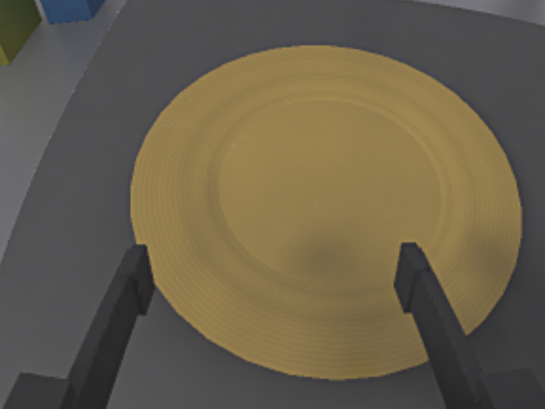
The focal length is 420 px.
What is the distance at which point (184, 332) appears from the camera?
0.697ft

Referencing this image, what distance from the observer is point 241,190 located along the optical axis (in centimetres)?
25.6

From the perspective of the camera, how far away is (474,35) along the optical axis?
0.36 metres

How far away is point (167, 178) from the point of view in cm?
25.1

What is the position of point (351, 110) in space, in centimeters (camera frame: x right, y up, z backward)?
(5.7, 6.8, -29.3)

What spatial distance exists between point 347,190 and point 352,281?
60 mm

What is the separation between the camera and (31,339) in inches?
8.12

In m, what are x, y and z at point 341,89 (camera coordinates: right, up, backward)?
(0.052, 0.086, -0.300)

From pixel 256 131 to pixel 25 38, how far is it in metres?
1.72

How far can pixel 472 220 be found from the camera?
23.6cm

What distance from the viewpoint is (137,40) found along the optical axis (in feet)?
1.15

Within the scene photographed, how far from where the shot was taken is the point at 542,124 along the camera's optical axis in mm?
296
